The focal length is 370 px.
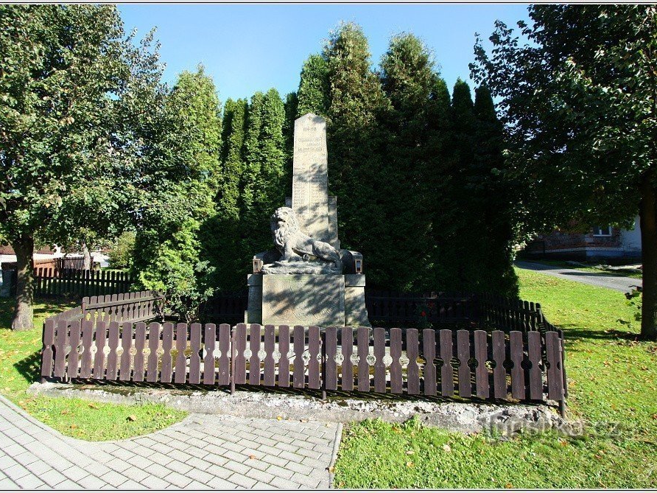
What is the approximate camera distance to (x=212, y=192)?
35.4 feet

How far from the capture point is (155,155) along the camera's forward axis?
26.9 feet

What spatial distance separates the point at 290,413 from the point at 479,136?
857cm

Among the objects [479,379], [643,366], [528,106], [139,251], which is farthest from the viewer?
[139,251]

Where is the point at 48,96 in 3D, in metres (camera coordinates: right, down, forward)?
(-5.55, -2.98, 7.07)

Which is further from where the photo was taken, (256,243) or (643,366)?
(256,243)

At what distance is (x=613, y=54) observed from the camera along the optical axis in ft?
20.4

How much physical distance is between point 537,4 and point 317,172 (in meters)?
5.88

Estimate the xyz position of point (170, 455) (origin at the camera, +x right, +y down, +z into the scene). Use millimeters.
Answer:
(-1430, 1888, 3259)

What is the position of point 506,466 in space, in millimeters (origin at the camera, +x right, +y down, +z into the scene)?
(1547, 1914, 3248)

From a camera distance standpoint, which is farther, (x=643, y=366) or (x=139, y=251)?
(x=139, y=251)

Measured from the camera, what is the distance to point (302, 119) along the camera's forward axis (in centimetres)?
837

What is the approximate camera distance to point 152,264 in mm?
9475

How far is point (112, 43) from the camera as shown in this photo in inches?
310

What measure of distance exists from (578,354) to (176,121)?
934 cm

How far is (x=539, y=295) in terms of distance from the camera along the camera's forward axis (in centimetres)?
1291

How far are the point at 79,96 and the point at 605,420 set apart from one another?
31.8 ft

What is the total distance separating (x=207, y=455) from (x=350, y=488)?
1.34m

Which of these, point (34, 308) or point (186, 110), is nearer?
point (186, 110)

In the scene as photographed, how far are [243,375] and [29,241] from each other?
7219 millimetres

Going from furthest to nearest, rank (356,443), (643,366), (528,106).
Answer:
(528,106)
(643,366)
(356,443)

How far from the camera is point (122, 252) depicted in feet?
77.4

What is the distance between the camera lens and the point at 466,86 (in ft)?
35.4
